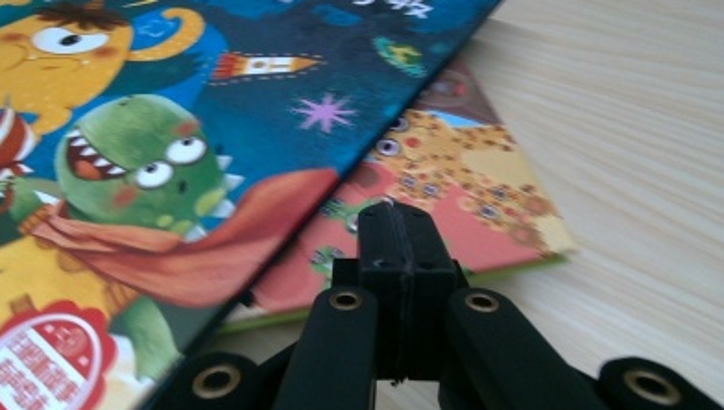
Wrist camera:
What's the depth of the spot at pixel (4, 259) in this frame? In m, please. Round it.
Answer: 0.11 meters
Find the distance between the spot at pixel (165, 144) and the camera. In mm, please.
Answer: 138 millimeters
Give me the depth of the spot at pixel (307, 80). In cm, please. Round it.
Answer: 16 centimeters
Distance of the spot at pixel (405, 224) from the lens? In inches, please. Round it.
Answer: 4 inches
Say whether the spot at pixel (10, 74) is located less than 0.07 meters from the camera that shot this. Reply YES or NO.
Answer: NO
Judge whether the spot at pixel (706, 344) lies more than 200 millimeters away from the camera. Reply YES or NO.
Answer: NO
